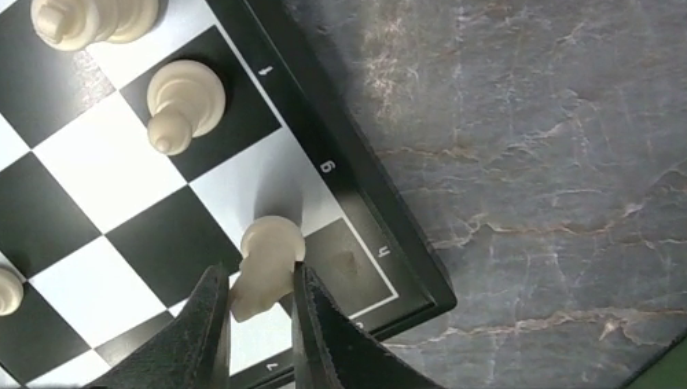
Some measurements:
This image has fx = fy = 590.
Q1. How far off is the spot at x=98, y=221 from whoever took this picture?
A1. That's 7 inches.

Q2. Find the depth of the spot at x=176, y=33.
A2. I'd say 6 inches.

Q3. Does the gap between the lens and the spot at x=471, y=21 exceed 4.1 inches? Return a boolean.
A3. True

